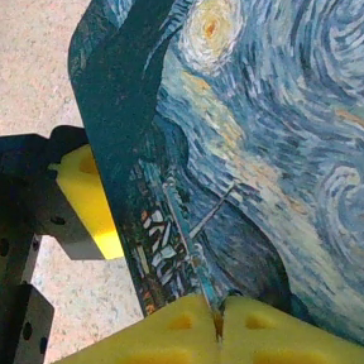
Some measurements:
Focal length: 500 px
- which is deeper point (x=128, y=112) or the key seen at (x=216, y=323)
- point (x=128, y=112)
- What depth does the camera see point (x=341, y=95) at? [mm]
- about 89 millimetres
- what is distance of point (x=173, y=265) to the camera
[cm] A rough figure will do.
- about 12 centimetres
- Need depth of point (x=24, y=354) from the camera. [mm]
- about 188 millimetres
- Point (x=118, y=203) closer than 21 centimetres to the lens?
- yes
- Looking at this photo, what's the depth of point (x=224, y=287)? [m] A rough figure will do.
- about 0.11 metres
